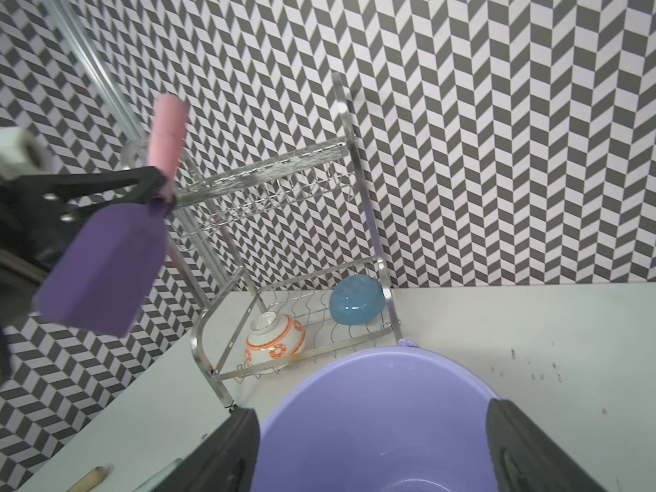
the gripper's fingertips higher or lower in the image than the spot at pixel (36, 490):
Higher
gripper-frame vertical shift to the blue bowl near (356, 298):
Down by 20 centimetres
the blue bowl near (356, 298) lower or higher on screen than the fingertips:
Higher
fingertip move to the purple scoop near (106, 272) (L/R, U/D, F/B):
Left by 16 centimetres / up by 0 centimetres / forward by 9 centimetres
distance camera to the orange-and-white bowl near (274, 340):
46 centimetres
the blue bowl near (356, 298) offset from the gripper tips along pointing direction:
35 centimetres
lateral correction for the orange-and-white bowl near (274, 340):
Left
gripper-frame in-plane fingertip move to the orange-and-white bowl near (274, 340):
Left by 14 centimetres / down by 23 centimetres
